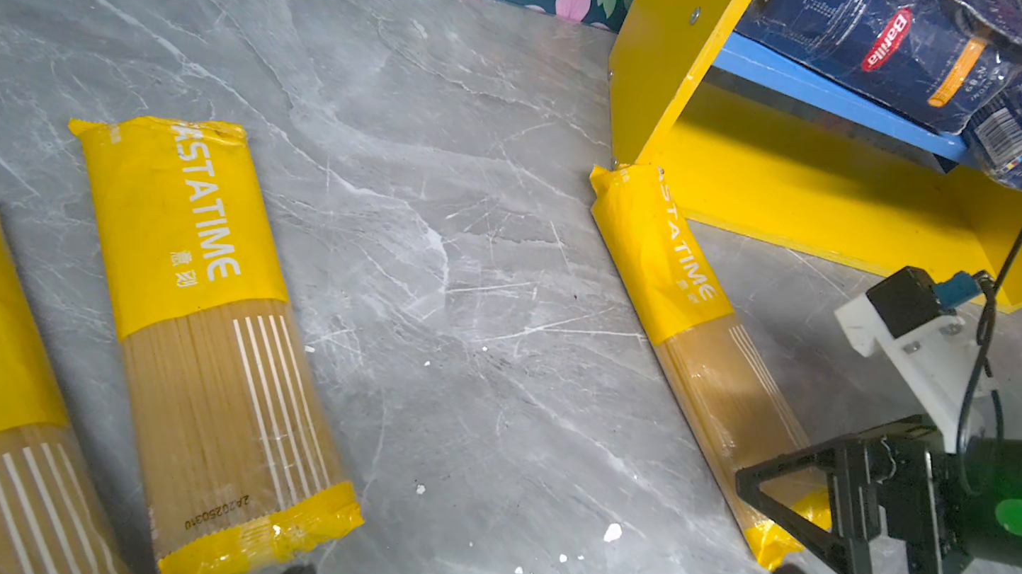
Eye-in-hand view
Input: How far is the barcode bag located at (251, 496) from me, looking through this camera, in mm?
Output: 218
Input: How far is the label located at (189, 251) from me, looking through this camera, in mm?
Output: 261
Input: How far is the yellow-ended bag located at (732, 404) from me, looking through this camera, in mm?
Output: 336
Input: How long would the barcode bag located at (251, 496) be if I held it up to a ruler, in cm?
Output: 25.5
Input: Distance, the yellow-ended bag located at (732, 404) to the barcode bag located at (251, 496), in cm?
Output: 29.3
